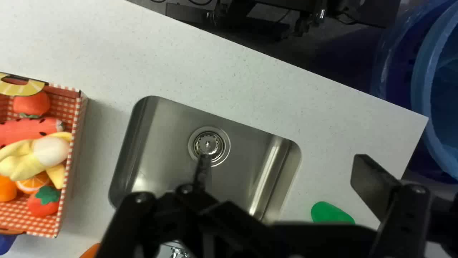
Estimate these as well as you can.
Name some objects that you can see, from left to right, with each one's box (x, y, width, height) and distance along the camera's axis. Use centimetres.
- orange object: [0, 176, 17, 26], 47.9 cm
- orange object: [0, 117, 64, 32], 46.0 cm
- red checkered box: [0, 82, 88, 156], 50.1 cm
- toy banana: [0, 132, 72, 49], 44.1 cm
- orange object: [13, 91, 38, 27], 46.0 cm
- orange object: [15, 172, 35, 22], 47.9 cm
- red toy tomato: [27, 186, 33, 31], 46.4 cm
- stainless steel sink: [109, 96, 192, 127], 74.8 cm
- green plastic object: [311, 201, 44, 23], 57.9 cm
- dark blue object: [371, 0, 87, 183], 78.6 cm

